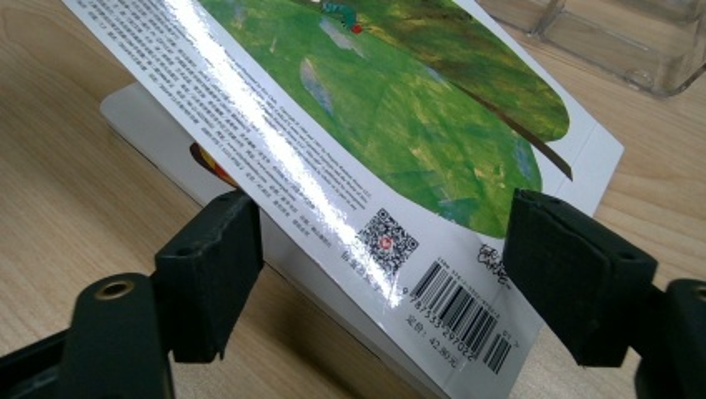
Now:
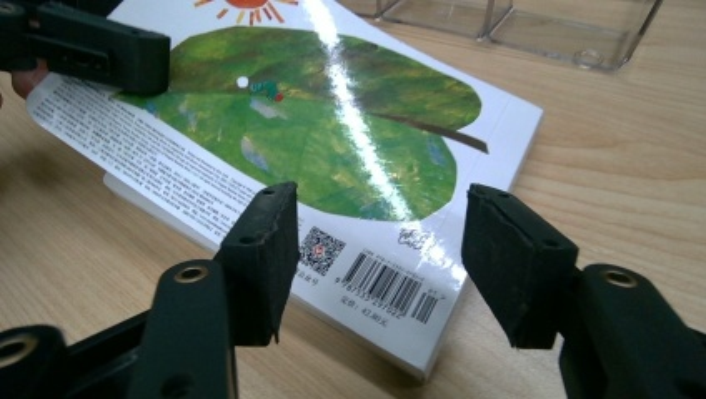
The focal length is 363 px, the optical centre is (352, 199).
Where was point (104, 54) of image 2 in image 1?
moved
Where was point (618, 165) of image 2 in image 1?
[674, 201]
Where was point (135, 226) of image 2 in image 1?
[123, 190]
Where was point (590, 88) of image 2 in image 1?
[641, 112]
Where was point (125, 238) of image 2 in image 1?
[109, 204]
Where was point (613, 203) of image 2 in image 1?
[671, 243]
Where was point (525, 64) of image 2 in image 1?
[575, 72]
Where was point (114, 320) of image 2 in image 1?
hidden
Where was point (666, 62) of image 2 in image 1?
out of view
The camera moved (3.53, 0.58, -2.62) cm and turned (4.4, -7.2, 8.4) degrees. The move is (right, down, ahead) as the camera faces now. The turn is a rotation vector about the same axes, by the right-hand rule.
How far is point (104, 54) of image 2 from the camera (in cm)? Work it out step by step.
In image 1: it moved, so can't triangulate
Estimated depth ≈ 13.0 cm
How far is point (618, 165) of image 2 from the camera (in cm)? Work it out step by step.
In image 1: (674, 201)
Lens distortion: small
Without the rotation = (674, 201) rotated by (-4.4, 7.2, -8.4) degrees = (764, 174)
Parallax in x = 764 - 618 = 146 px
Pixels from centre = 764 - 352 = 412 px
Depth = (focal length × move right - pixels from centre × move ahead) / parallax = (363 × 3.53 - 412 × (-2.62)) / 146 = (1281.39 - (-1079.44)) / 146 = 2360.83 / 146 = 16.2 cm
